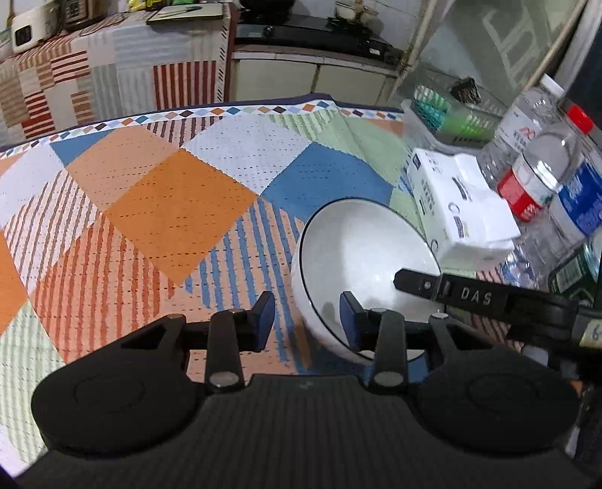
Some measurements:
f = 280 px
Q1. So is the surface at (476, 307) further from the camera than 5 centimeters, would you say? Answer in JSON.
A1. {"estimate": true}

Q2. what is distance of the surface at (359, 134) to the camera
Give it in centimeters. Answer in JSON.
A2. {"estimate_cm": 38.2}

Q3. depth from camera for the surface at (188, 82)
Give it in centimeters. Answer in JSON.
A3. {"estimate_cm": 91.2}

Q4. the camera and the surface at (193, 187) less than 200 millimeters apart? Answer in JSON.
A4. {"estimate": false}

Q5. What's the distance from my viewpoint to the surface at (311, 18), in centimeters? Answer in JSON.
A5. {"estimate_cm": 108.4}

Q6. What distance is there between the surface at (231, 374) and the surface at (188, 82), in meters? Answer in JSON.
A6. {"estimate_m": 1.135}

